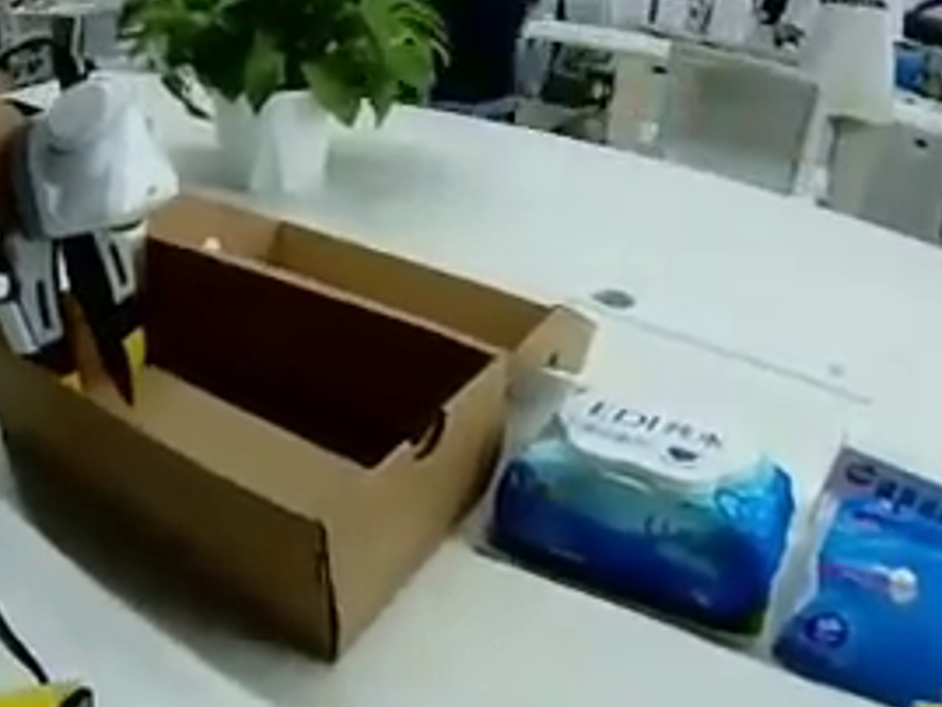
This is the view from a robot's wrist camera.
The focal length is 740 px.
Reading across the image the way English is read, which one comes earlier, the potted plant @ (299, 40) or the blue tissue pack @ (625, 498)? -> The potted plant
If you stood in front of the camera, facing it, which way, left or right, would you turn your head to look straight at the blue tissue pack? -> Left
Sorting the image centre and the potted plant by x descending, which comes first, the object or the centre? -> The centre
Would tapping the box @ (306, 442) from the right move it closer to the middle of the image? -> No
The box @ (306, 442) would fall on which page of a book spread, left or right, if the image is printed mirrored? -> Right
